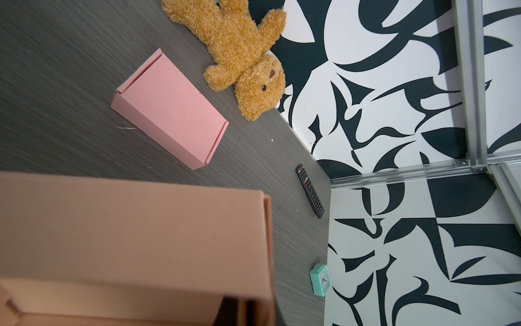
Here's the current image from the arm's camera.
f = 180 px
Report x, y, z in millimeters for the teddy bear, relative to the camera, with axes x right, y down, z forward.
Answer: (-23, -237, 378)
